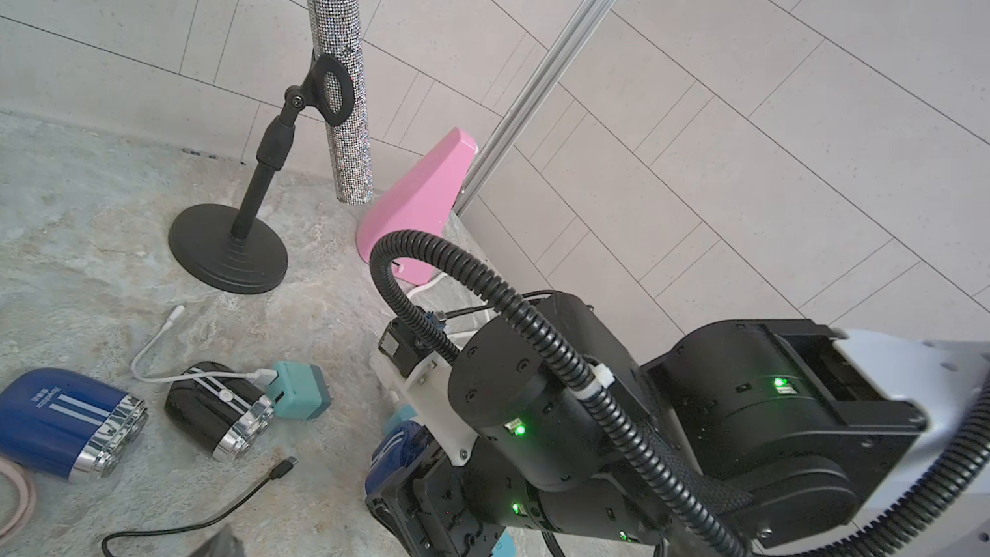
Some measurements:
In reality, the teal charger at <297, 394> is 53 mm wide.
